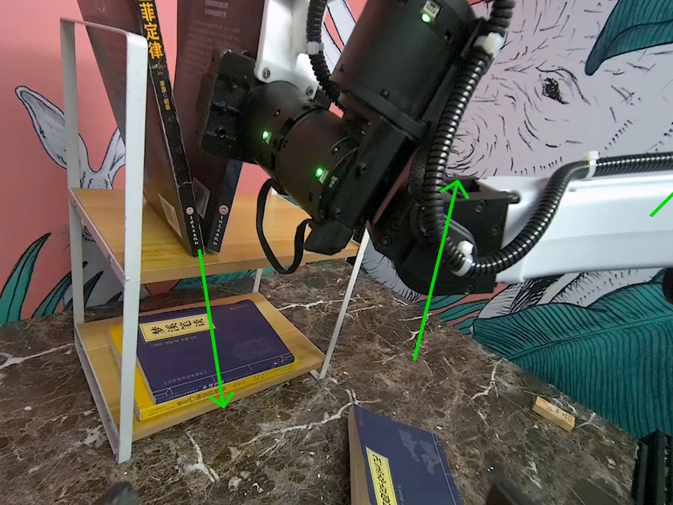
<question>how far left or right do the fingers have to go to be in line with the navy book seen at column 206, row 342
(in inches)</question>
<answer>Left 5.0 inches.</answer>
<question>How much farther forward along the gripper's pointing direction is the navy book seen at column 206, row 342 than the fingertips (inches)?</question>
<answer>13.0 inches.</answer>
